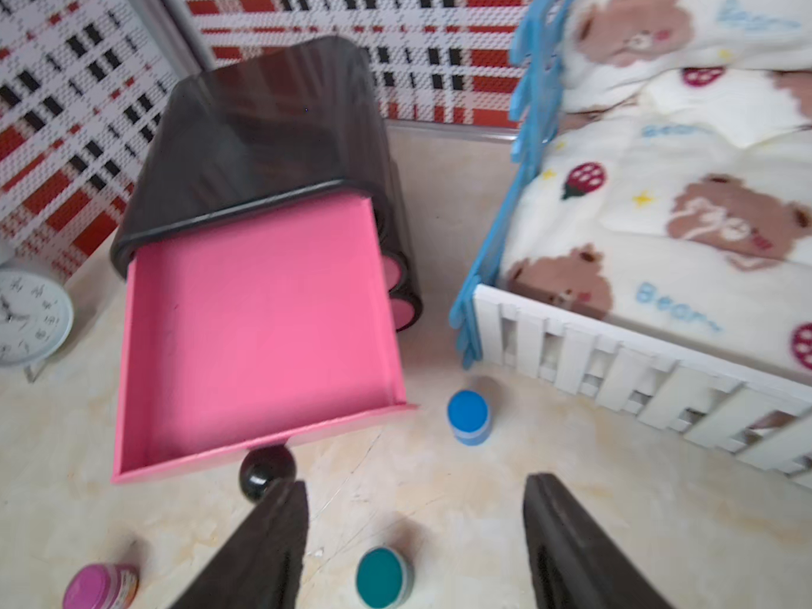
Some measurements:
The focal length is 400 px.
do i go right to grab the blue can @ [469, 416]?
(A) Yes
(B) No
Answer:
(A) Yes
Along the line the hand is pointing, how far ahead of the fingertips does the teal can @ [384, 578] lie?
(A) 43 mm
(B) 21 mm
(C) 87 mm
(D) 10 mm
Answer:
(C) 87 mm
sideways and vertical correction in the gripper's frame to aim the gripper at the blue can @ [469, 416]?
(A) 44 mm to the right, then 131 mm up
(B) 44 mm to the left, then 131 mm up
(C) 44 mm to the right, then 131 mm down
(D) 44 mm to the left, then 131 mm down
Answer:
(C) 44 mm to the right, then 131 mm down
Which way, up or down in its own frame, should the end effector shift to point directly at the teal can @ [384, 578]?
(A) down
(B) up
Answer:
(A) down
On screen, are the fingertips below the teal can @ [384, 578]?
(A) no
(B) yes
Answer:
(A) no
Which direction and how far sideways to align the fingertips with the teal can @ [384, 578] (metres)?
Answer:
0.018 m to the left
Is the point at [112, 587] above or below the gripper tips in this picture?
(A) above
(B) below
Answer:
(B) below
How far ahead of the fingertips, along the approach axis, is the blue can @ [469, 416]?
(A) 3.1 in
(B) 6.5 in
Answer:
(B) 6.5 in
